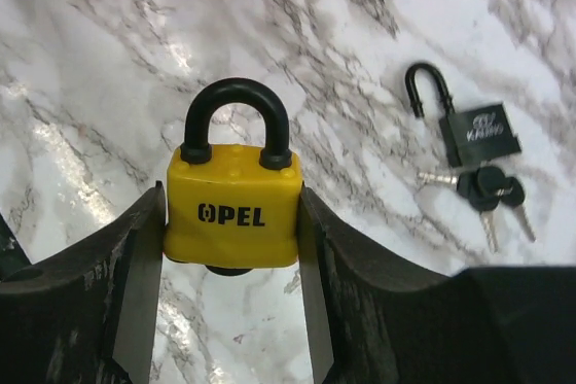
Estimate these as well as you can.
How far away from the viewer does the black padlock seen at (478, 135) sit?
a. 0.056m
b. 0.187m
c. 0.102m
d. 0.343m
d
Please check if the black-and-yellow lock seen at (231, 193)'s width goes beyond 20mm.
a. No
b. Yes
b
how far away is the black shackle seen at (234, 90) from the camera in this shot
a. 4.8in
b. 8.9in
a
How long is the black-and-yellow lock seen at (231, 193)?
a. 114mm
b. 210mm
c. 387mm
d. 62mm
d
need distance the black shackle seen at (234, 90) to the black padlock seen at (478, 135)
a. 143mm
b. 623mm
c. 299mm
c
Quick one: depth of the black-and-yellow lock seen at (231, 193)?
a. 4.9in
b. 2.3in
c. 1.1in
a
